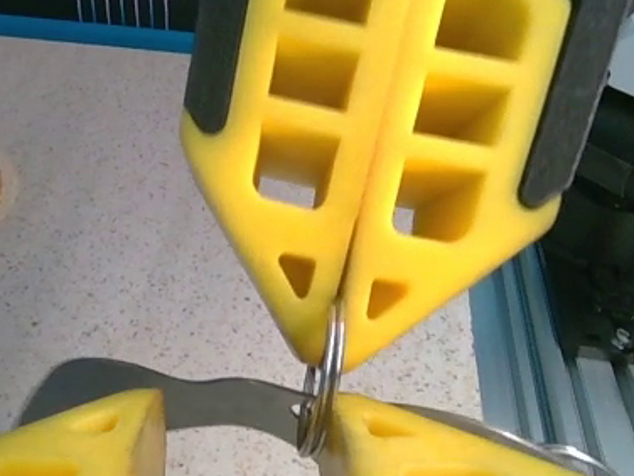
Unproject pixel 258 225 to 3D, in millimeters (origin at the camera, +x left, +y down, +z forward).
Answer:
(8, -2, 86)

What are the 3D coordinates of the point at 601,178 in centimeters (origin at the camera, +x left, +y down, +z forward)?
(-17.8, -3.9, 43.6)

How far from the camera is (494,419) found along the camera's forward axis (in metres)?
0.41

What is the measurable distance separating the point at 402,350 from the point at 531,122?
367 millimetres

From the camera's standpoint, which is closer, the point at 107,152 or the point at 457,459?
the point at 457,459

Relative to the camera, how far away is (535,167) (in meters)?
0.09

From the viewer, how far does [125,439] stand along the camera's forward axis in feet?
0.24

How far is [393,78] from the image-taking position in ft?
0.27

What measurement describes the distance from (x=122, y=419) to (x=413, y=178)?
0.159 feet

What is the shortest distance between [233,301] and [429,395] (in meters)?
0.14

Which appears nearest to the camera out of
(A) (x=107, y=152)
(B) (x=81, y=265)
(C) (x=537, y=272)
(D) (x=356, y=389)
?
(D) (x=356, y=389)

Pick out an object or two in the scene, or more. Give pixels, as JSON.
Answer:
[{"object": "keyring", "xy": [317, 377]}]

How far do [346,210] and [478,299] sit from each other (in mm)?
414

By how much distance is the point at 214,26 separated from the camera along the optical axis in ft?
0.26

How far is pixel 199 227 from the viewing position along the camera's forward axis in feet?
1.67

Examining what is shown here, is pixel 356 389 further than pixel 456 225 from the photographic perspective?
Yes

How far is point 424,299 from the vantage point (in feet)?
0.29

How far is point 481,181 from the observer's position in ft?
0.28
